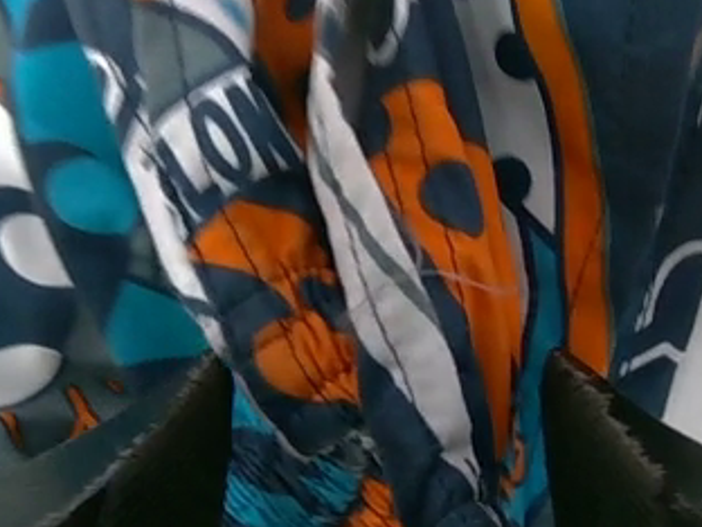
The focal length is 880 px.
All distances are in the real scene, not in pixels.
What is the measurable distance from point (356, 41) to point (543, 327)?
6.0cm

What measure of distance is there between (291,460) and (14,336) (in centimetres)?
8.4

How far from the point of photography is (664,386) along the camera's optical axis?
155 millimetres

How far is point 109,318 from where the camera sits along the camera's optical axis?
18.4 centimetres

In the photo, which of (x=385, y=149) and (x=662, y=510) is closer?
(x=662, y=510)

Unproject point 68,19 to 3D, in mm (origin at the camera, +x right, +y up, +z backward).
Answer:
(-56, 48, -178)

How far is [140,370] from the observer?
0.605 feet

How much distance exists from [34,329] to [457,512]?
12.1cm

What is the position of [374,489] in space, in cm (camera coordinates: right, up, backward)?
(0.5, -4.2, -15.8)

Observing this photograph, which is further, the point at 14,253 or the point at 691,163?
the point at 14,253

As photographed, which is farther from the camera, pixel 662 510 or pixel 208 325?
pixel 208 325

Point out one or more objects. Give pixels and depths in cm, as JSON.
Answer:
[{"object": "printed shorts", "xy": [376, 336], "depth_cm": 13.8}]

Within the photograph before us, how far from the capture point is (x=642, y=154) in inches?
5.62

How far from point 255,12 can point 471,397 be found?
78 mm

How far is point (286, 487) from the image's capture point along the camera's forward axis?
16.7cm

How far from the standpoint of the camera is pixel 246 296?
5.94 inches

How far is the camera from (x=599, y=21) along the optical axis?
0.137 m

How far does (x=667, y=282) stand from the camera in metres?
0.151
